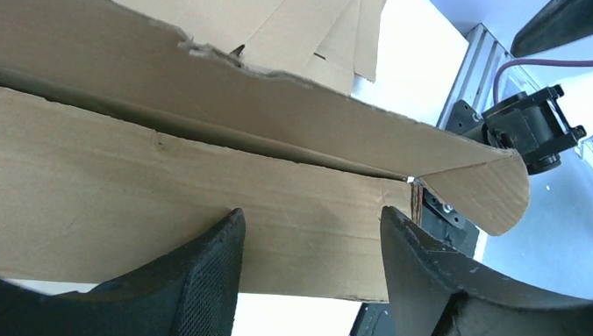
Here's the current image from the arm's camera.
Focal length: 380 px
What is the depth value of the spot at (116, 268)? 13.1 cm
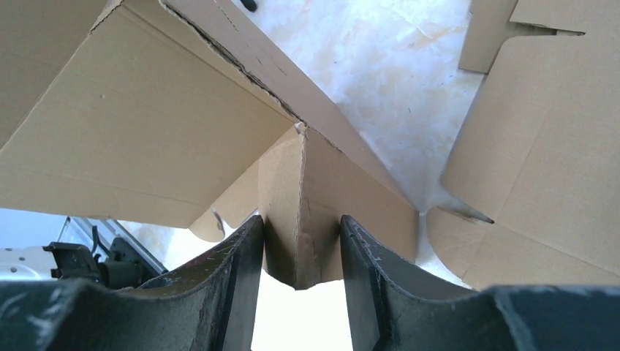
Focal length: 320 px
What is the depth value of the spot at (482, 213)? 30.3 cm
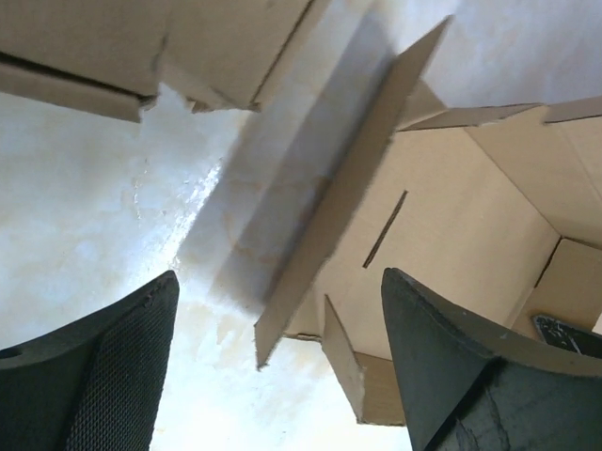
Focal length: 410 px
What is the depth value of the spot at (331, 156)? 23.7 cm
